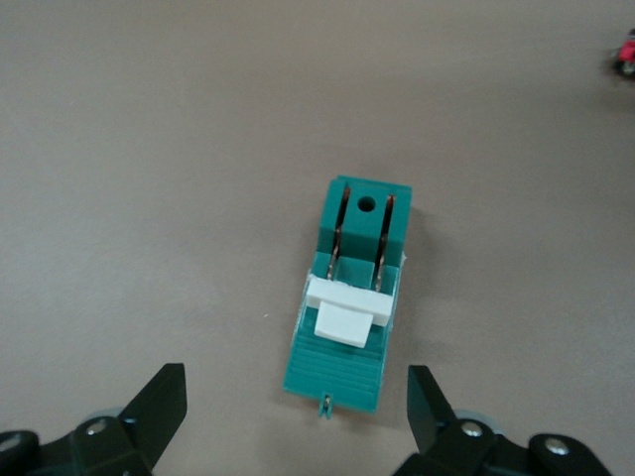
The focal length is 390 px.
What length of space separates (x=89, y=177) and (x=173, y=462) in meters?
0.189

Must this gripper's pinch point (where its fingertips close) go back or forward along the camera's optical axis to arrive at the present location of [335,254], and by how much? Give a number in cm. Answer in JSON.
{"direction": "forward", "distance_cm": 2.9}

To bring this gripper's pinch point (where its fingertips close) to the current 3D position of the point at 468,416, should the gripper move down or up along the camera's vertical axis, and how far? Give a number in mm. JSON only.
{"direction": "down", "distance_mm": 22}

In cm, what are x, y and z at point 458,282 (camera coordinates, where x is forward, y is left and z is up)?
(21.5, -7.8, -2.2)

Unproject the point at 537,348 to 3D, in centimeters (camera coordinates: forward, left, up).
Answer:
(19.9, -11.3, -5.5)

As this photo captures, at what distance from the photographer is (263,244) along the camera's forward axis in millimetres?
232

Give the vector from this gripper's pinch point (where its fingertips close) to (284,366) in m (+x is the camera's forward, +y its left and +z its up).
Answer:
(0.039, 0.009, -0.003)

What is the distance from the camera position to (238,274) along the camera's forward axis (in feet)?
0.740

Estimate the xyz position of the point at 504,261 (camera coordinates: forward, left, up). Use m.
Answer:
(0.218, -0.105, -0.011)

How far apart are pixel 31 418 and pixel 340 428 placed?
162mm

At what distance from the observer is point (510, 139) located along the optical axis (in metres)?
0.251

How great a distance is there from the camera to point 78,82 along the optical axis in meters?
0.296

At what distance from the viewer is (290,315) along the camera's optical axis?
0.214m

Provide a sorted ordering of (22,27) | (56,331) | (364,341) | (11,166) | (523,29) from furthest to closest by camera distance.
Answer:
1. (22,27)
2. (523,29)
3. (11,166)
4. (56,331)
5. (364,341)

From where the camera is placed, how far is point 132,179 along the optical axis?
0.842 ft

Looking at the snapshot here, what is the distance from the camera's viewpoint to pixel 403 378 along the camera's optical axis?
0.197m

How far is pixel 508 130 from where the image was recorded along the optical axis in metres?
0.254

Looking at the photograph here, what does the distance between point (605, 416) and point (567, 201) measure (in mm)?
119

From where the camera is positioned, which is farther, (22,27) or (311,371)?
(22,27)

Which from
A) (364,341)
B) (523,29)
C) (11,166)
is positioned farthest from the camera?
(523,29)

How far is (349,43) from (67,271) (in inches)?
9.98

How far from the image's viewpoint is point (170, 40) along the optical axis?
30.8 cm

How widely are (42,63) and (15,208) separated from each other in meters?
0.134

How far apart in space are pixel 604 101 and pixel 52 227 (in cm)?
37.6

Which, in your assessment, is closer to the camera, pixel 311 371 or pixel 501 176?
pixel 311 371

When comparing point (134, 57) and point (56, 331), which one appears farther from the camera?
point (134, 57)

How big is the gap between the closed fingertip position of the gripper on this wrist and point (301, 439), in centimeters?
4.3
